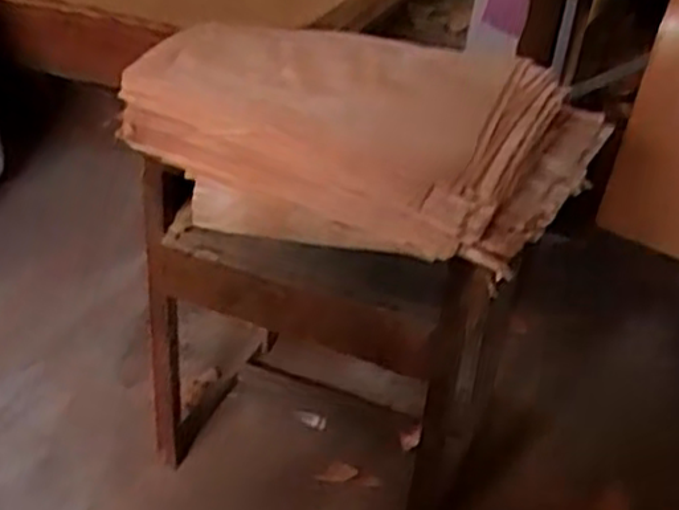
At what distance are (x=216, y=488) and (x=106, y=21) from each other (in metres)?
1.421

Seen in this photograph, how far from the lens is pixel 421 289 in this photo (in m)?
1.264

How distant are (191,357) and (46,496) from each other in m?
0.426

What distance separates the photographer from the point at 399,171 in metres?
1.201

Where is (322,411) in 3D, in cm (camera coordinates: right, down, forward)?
(-3.7, 33.3, 188.8)

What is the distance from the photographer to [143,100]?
1.370 m

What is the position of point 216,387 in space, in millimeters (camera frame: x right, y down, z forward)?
(-276, 296, 1976)

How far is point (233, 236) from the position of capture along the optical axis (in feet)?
4.315

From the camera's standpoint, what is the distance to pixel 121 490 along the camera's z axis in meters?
1.778

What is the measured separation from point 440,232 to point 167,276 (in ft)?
1.698

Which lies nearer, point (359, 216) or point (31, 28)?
point (359, 216)

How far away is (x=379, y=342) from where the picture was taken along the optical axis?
4.608 ft

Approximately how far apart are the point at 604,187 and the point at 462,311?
71.8cm

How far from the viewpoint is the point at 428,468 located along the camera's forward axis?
1739 millimetres

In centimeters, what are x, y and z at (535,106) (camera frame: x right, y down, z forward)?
(26.5, -20.1, 120.4)

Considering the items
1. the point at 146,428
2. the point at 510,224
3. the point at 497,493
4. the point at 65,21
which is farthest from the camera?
the point at 65,21

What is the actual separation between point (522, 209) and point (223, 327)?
0.980 metres

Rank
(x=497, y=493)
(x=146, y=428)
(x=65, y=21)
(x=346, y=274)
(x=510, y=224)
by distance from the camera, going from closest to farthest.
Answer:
(x=510, y=224) < (x=346, y=274) < (x=497, y=493) < (x=146, y=428) < (x=65, y=21)

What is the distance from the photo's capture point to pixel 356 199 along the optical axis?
123.2cm

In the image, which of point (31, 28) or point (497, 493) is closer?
point (497, 493)

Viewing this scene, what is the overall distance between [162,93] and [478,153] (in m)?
0.508

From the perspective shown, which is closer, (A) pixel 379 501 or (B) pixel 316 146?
(B) pixel 316 146

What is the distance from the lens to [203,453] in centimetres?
183.9
